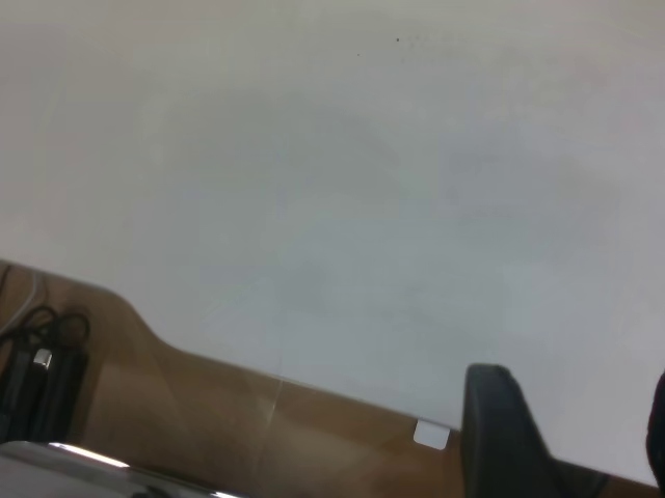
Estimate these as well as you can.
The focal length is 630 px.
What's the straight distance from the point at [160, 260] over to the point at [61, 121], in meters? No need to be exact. 0.13 m.
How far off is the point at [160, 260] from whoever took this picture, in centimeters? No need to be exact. 42 cm.
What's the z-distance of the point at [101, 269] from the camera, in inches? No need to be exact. 17 in.
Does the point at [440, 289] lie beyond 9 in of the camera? Yes.
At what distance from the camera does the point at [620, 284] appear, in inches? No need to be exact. 16 in.
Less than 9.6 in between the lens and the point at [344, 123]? No.
